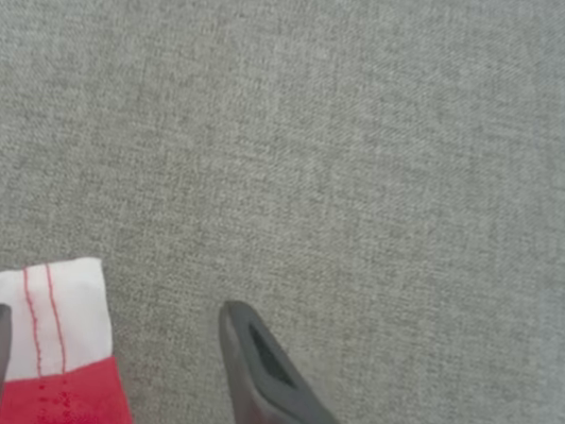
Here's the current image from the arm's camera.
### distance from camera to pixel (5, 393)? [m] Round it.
0.09

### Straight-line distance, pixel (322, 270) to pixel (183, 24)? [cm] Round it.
7

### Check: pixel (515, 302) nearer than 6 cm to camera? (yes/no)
no

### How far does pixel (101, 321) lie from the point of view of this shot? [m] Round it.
0.10

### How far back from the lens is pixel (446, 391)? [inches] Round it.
5

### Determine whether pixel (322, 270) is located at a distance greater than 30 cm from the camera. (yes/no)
no

